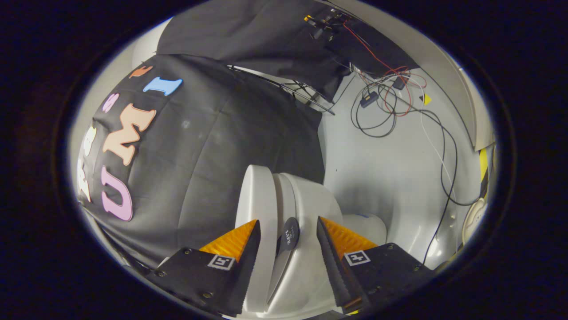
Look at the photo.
1. Compare the surface at <332, 113> with the surface at <402, 205>: which one is closer to the camera?
The surface at <402, 205> is the nearer one.
2. From the camera's point of view, is the surface at <270, 107> more than 200 cm away?
no
3. Estimate the distance between the camera and the surface at <207, 98>. I need it in centimeters.
Close to 62.2 cm.
